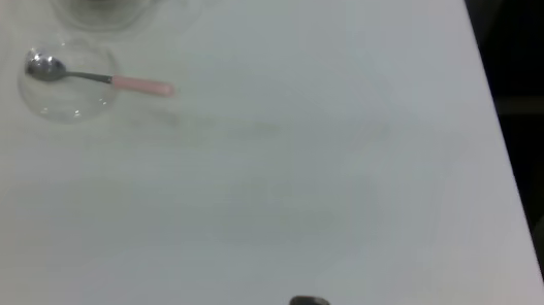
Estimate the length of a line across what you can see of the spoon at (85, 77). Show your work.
Real span ≈ 13.0 cm
Edge pixels: (26, 63), (166, 96)
Apparent span = √((166 - 26)² + (96 - 63)²) = 144 px
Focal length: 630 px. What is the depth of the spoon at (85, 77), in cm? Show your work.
Distance = focal length · real span / apparent span = 630 · 13.0 / 144 = 56.9 cm
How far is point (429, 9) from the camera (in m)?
0.603
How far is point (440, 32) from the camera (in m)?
0.590
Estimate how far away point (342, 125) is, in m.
0.539
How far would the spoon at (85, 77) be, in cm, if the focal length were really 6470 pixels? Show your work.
Distance = focal length · real span / apparent span = 6470 · 13.0 / 144 = 584.1 cm
